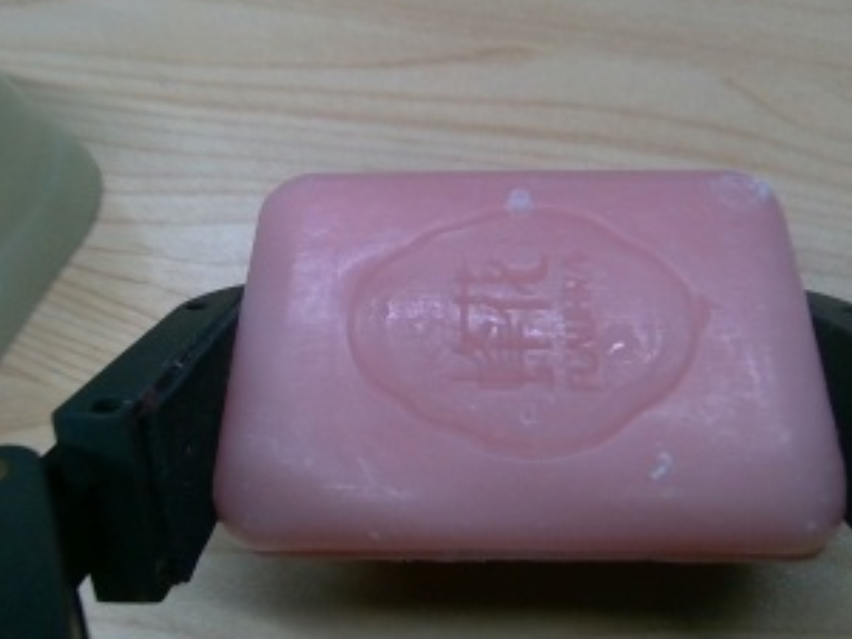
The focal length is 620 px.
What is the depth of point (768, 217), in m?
0.080
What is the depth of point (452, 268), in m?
0.075
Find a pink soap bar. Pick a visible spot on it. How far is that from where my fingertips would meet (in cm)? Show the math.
Where the fingertips would meet: at (510, 333), depth: about 11.2 cm
Pink soap bar: at (529, 362), depth: about 7.1 cm
Forward = object depth - fingertip depth = 7.1 - 11.2 = -4.1 cm
Right of the fingertips: about -0.1 cm
Down from the fingertips: about 0.1 cm
Distance = sqrt(forward^2 + right^2 + down^2) = sqrt((-4.1)^2 + (-0.1)^2 + 0.1^2) = 4.1 cm
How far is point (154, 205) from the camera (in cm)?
12.6
